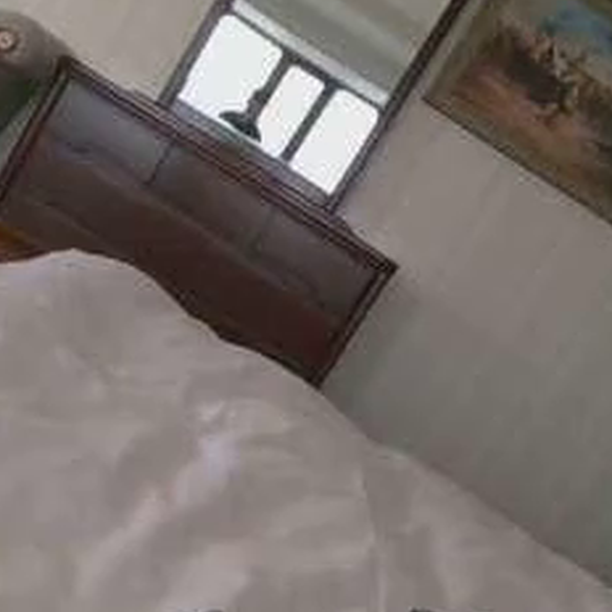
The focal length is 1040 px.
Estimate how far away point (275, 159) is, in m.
3.483
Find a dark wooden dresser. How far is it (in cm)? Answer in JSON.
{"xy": [112, 172], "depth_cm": 303.9}
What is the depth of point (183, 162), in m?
3.030
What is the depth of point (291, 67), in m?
3.427
